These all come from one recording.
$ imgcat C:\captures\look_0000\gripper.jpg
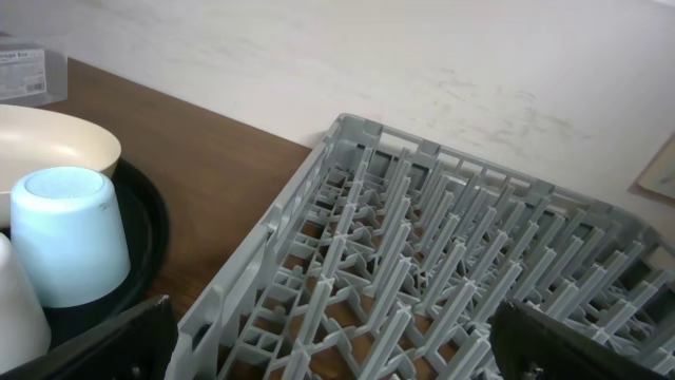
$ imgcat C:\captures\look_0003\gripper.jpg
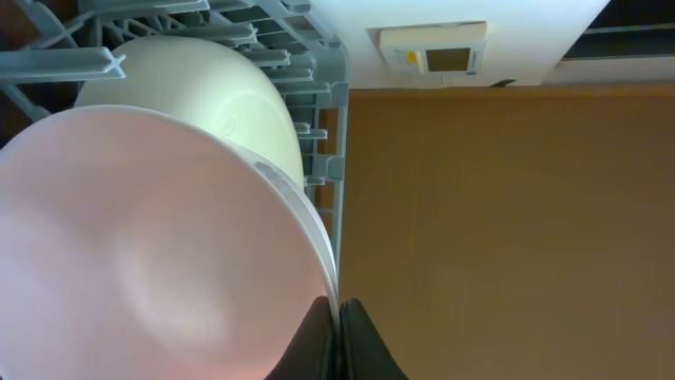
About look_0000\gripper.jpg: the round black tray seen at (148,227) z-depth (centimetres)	34.4
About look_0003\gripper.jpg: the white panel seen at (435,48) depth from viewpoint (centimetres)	41.2
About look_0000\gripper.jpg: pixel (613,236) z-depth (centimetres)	51.5
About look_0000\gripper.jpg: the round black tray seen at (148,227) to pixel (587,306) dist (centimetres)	52.5
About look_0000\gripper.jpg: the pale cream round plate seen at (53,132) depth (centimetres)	38.6
